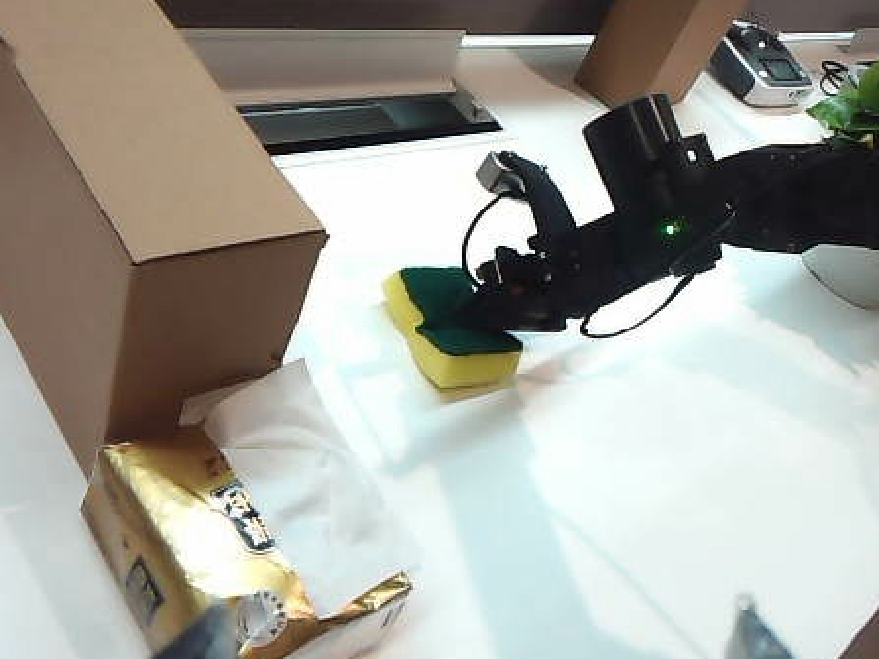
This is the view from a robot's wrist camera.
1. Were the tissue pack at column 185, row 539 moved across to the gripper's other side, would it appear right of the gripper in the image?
yes
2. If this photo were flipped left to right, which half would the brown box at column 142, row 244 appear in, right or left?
right
